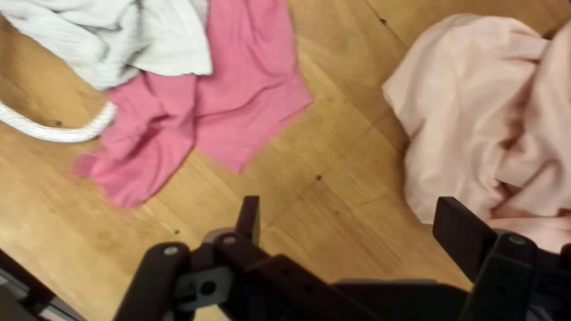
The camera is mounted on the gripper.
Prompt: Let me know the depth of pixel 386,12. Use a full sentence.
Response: In camera coordinates, pixel 386,12 has a depth of 31.8 cm.

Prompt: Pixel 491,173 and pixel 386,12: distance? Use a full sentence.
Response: From pixel 491,173 to pixel 386,12 it is 18.2 cm.

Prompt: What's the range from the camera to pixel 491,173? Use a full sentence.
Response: Looking through the camera, pixel 491,173 is about 30.4 cm away.

